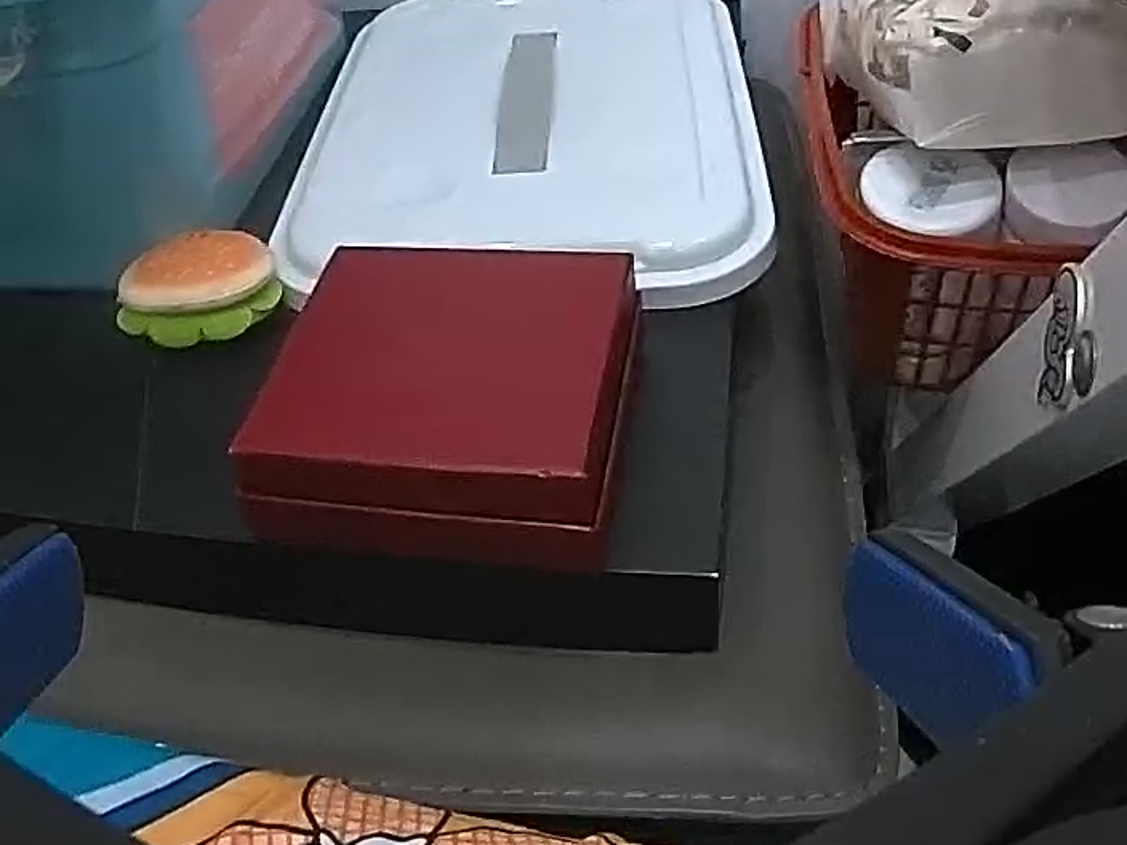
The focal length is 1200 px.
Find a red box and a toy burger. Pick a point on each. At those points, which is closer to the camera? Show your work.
Red box: pixel (449, 402), depth ≈ 34.8 cm
Toy burger: pixel (197, 285), depth ≈ 43.3 cm
Comparison: 34.8 < 43.3
Answer: red box
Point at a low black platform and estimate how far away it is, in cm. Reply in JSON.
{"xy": [104, 458], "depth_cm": 40.5}
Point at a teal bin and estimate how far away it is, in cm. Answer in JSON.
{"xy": [72, 42], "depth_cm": 41.0}
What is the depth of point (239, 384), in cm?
42.9
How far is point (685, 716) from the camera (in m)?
0.336
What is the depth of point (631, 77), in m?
0.546
